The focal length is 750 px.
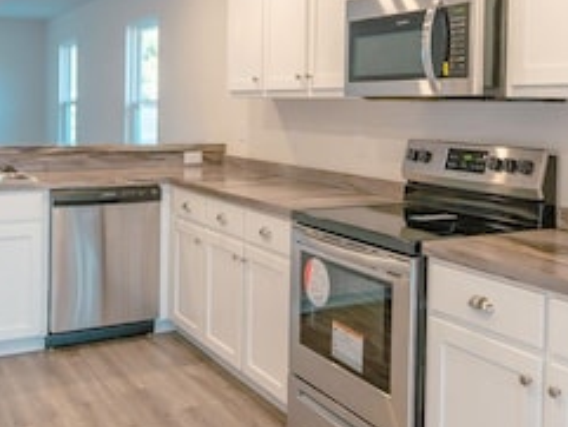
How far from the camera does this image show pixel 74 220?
3915 millimetres

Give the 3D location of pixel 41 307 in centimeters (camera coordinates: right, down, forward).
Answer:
(-125, 47, 393)

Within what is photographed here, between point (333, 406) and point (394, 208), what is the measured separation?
772 mm

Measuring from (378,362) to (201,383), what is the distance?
1347 mm

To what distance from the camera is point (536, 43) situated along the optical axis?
2280mm

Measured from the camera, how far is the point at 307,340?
287cm

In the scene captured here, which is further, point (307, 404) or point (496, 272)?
point (307, 404)

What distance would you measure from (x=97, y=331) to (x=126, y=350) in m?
0.21

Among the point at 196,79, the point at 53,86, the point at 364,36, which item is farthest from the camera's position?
the point at 53,86

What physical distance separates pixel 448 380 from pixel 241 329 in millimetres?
1379

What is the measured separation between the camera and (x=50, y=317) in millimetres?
3959

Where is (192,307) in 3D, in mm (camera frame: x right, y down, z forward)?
(-482, 477, 3995)

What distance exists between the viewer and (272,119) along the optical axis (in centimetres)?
441

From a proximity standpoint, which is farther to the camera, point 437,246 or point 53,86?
point 53,86

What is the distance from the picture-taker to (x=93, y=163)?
15.0 feet

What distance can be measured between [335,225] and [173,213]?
67.6 inches

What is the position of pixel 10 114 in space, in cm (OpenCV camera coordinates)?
(-334, -122, 901)

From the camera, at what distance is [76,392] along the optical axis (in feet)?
11.4

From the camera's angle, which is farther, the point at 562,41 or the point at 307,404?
the point at 307,404

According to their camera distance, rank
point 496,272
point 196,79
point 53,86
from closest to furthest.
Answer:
point 496,272, point 196,79, point 53,86

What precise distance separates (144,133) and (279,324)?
366 cm

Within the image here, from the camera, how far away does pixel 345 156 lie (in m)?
3.80

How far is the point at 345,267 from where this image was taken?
2602mm
